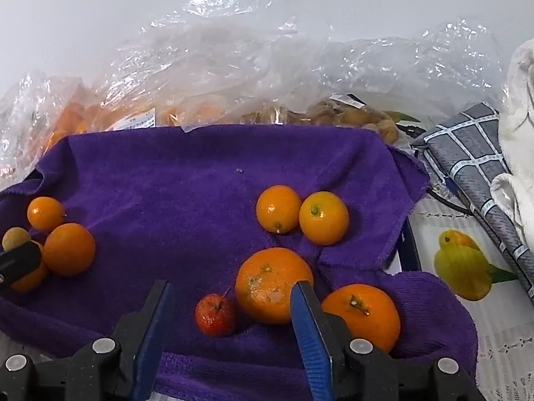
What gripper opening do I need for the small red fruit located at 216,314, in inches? 0.9 in
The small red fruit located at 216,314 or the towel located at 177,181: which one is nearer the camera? The small red fruit
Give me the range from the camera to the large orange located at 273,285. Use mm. 143 mm
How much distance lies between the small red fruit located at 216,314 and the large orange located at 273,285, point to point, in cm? 3.3 cm
